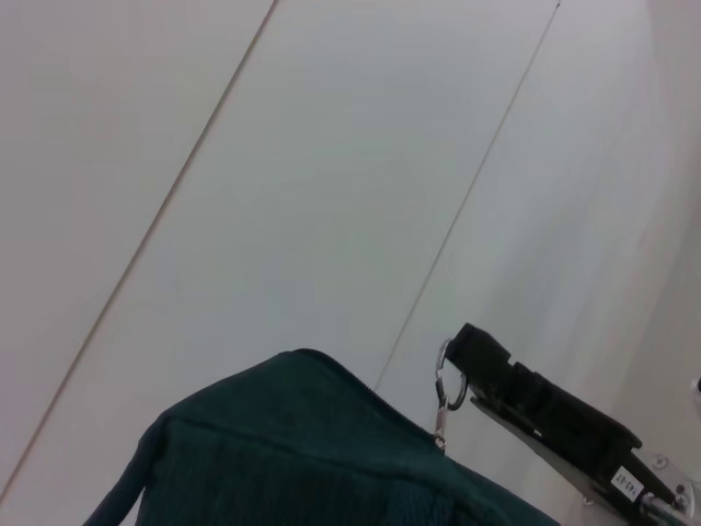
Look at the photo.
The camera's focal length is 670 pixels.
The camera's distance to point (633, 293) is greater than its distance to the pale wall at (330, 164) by 78.4 cm.
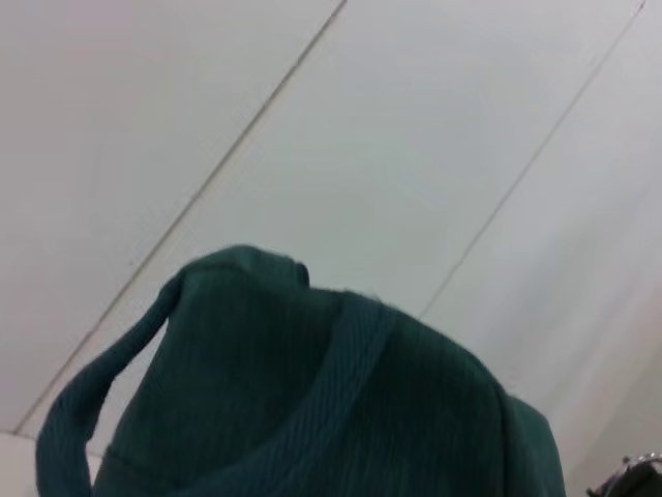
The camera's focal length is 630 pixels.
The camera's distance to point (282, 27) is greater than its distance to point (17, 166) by 7.5 cm.
